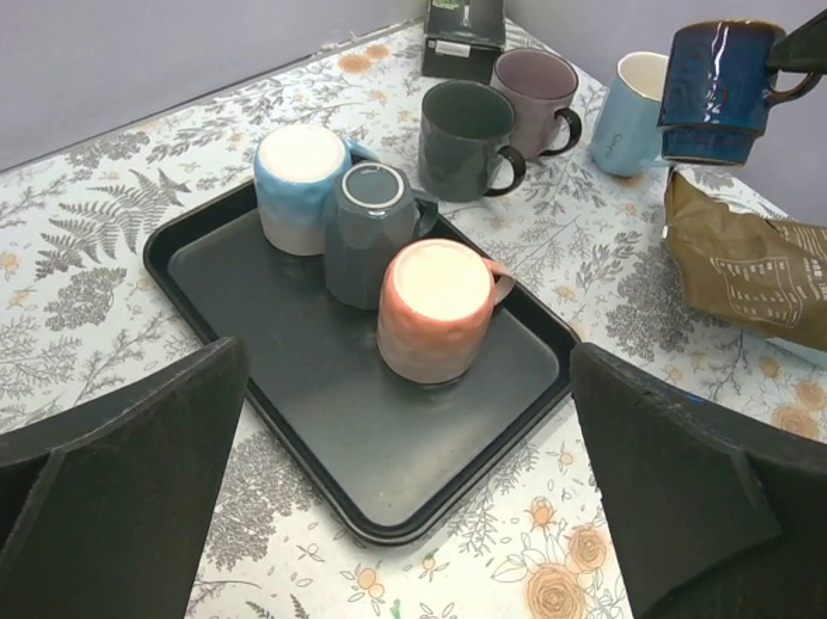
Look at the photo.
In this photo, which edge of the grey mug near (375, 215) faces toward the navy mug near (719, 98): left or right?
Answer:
right
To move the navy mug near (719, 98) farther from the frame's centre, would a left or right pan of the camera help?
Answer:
left
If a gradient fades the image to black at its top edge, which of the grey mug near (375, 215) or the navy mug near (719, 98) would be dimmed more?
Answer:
the navy mug
